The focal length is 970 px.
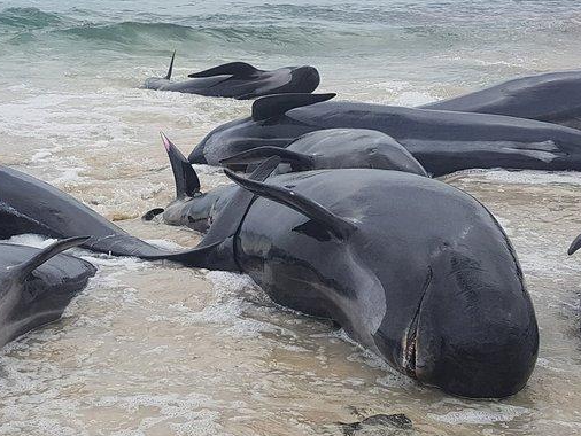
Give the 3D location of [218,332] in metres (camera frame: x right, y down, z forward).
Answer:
(-0.33, 0.52, 4.42)

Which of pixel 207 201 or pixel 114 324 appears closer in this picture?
pixel 114 324

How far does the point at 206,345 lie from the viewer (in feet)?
13.9

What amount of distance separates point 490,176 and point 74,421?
5394mm

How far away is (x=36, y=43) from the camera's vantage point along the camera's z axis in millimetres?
22279

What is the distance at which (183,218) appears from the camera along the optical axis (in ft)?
21.7

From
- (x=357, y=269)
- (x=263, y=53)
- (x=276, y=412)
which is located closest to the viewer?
(x=276, y=412)

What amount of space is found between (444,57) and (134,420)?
769 inches

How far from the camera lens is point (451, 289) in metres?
3.82

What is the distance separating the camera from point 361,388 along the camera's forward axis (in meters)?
3.84

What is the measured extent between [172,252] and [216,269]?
297mm

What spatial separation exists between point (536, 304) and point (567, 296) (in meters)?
0.27

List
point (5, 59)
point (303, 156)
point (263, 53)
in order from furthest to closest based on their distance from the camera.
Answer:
point (263, 53)
point (5, 59)
point (303, 156)

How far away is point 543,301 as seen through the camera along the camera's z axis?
4880 mm

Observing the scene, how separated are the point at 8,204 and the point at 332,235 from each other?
2539 mm

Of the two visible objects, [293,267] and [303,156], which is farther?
[303,156]

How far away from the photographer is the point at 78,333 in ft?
14.4

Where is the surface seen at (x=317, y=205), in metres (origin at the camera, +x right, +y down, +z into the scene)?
(0.12, -0.05, 4.32)

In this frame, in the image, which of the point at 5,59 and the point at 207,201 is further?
the point at 5,59

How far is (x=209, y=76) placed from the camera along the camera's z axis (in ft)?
45.5

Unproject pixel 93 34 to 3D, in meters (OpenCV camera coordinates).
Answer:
(-4.91, -4.56, 24.12)

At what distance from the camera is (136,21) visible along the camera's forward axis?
29061mm

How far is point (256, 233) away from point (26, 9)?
28.4m
